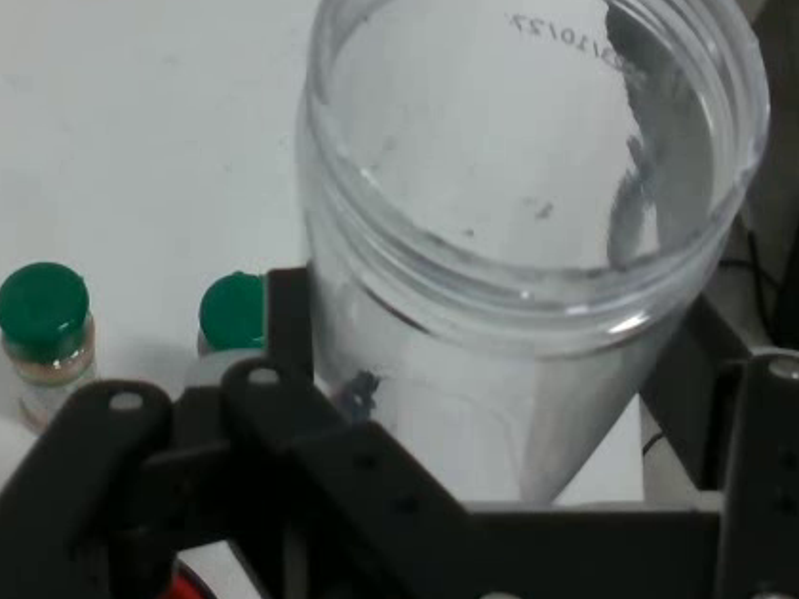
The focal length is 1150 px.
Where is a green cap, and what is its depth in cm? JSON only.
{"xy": [38, 314], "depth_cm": 45.2}
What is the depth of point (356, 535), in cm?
10.6
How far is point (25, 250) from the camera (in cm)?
58.4
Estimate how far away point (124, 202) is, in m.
0.605
